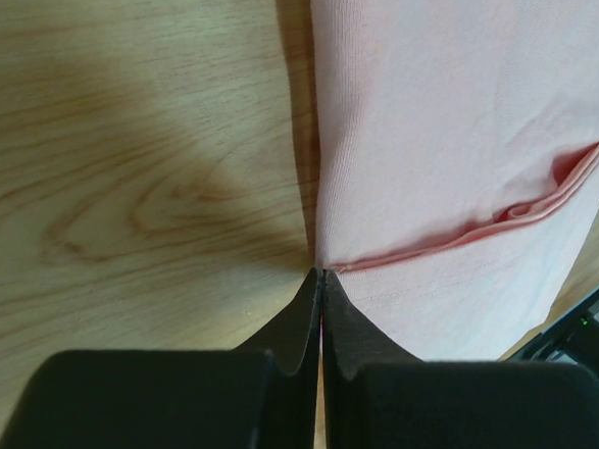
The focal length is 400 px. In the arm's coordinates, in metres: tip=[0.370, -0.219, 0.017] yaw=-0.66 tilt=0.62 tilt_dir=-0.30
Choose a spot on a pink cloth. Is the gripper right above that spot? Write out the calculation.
Pink cloth: pixel (477, 96)
Spot straight below the gripper: (311, 270)
Gap right in the image ≈ 0.063 m
Gap up in the image ≈ 0.059 m
Image right, in the arm's axes = (cos(yaw), sin(yaw)) = (cos(-0.66), sin(-0.66)) = (0.790, -0.613)
Image up, in the arm's axes = (-sin(yaw), cos(yaw)) = (0.613, 0.790)
Move = gap right × image right + gap up × image up = 0.063 × (0.790, -0.613) + 0.059 × (0.613, 0.790) = (0.086, 0.008) m
Target = tip + move = (0.370, -0.219) + (0.086, 0.008) = (0.456, -0.211) m
Length of the move = √(0.086² + 0.008²) = 0.086 m
Lined up (within 0.02 m)? 0.086 ≥ 0.02, so no
